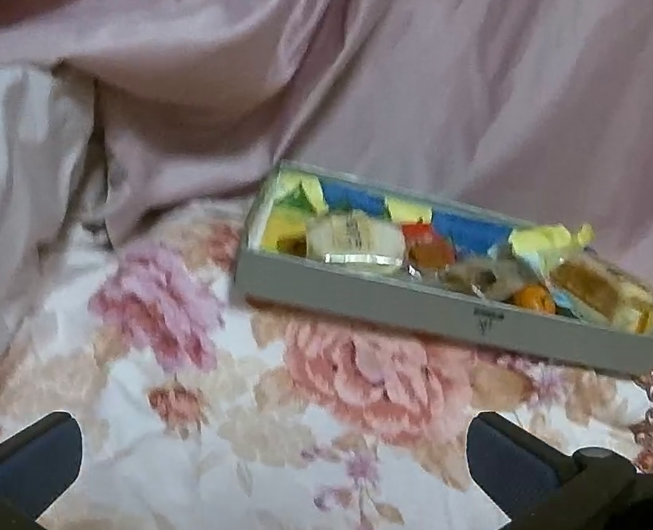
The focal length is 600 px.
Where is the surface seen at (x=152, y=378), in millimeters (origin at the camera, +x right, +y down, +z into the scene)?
(-121, 79, 397)

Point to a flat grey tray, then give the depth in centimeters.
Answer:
(428,303), 41.1 centimeters

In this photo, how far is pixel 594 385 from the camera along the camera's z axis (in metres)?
0.441

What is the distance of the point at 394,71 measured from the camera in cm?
69.4

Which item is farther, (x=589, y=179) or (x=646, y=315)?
(x=589, y=179)

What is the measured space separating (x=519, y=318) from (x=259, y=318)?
0.627 feet

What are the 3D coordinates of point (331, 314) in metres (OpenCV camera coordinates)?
(0.004, 0.037, 0.440)

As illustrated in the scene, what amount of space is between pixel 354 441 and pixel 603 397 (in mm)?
212

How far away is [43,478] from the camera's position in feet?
0.351

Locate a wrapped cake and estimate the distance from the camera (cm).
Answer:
(599,287), 45.6 cm

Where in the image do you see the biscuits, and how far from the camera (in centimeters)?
(356, 239), 43.5 centimeters

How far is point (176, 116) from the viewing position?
0.531 m

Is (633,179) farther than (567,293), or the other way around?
(633,179)

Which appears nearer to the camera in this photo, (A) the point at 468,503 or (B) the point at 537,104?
(A) the point at 468,503

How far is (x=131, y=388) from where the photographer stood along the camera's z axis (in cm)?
38.2

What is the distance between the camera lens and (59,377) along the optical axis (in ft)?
1.261

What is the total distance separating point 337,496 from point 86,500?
0.152m

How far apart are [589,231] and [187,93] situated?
45.5 centimetres

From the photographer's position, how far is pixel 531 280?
1.429ft

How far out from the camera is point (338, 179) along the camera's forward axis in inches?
24.73
